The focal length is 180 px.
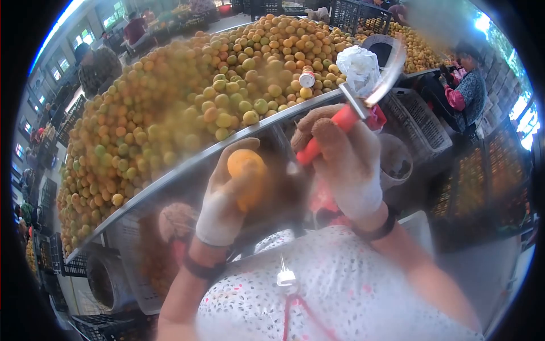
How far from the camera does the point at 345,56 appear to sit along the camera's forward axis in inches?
20.81

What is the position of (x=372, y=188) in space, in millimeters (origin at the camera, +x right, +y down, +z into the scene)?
(95, 15, 157)

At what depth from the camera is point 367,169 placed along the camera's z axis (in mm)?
151

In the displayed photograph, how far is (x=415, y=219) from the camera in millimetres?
550

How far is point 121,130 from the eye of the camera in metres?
0.464

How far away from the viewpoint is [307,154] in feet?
0.655

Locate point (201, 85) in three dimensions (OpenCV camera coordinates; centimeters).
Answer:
(-32.4, -36.7, 61.3)

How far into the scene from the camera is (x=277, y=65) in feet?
2.009

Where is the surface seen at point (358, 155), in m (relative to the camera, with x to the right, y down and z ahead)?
(0.074, -0.017, 0.149)

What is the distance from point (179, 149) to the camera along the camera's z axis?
510 mm

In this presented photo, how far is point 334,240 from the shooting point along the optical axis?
0.237 meters

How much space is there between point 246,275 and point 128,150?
648mm

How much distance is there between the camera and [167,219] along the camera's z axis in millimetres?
415

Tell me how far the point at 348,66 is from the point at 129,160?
2.980 ft
